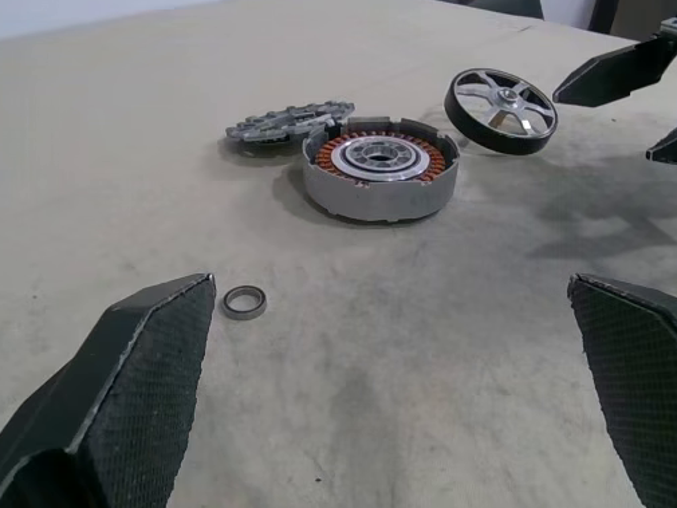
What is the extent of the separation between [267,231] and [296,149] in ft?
0.305

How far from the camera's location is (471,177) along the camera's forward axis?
0.321 m

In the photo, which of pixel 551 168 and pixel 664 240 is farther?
pixel 551 168

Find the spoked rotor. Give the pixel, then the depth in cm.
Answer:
(503, 106), 34.1 cm

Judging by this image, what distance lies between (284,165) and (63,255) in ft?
0.450

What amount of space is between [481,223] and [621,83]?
0.120m

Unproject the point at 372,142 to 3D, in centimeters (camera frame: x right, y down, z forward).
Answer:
(2.0, -6.6, 31.1)

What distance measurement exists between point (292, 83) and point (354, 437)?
34.2cm

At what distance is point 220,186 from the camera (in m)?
0.312

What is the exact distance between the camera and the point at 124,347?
0.069 metres

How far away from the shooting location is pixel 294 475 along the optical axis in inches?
6.58

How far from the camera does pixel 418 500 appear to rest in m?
0.160

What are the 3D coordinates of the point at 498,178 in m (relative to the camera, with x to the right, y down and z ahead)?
(0.097, -0.046, 0.320)

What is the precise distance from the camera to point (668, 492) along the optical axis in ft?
0.235

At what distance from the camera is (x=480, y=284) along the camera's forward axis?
0.790ft

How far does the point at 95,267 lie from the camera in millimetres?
252

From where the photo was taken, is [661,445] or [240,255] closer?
[661,445]

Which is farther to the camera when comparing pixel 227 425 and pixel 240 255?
pixel 240 255
